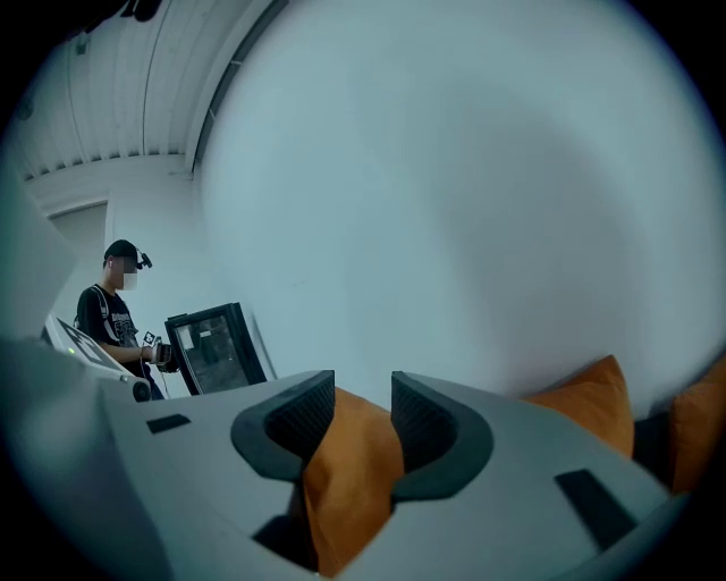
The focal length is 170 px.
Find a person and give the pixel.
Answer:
(115, 322)

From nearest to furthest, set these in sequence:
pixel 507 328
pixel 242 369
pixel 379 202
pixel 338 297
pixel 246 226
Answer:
pixel 507 328
pixel 379 202
pixel 338 297
pixel 246 226
pixel 242 369

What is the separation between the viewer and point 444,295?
0.733 ft

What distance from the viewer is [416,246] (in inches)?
9.11

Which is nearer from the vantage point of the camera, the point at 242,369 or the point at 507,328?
the point at 507,328

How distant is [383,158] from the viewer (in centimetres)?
22.5

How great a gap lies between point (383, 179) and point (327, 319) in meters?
0.302

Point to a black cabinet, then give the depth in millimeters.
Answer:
(216, 347), 615 millimeters

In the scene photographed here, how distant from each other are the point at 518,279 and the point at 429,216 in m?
0.139

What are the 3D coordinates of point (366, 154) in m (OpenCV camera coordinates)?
(0.007, -0.215, 0.238)

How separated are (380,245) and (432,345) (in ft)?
0.580

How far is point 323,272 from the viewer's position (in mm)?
354

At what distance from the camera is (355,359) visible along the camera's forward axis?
355 millimetres

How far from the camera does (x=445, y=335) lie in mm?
233

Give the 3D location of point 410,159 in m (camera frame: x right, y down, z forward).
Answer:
(0.067, -0.180, 0.205)

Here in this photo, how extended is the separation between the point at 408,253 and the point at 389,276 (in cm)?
4.8

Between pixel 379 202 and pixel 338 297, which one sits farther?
pixel 338 297

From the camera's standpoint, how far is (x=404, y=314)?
266 mm

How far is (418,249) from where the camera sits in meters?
0.232
